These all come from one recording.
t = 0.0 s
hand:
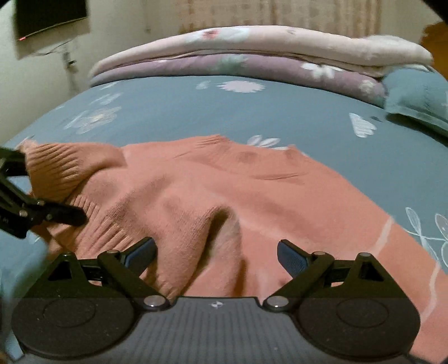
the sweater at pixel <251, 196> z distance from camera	10.2 inches
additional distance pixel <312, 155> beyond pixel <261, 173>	1.7 inches
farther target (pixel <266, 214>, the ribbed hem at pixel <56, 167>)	pixel <266, 214>
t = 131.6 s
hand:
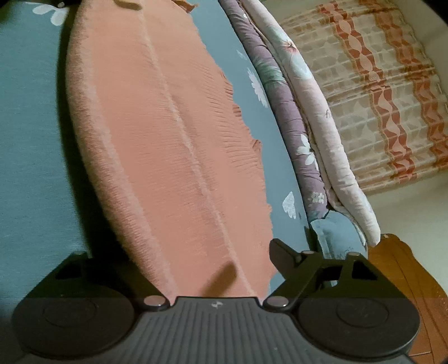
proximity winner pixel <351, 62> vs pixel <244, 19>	pixel <244, 19>
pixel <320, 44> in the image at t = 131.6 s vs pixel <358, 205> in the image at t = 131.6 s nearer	pixel <358, 205> in the image at t = 131.6 s
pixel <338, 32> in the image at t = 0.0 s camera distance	52.2 inches
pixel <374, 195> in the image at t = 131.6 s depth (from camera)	73.8 inches
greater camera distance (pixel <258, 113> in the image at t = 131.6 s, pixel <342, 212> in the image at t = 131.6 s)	pixel <342, 212> in the image at t = 131.6 s
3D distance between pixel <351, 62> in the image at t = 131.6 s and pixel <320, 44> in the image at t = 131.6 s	15.7 inches
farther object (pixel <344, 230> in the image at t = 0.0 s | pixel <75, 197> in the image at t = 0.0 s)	pixel <344, 230> in the image at t = 0.0 s
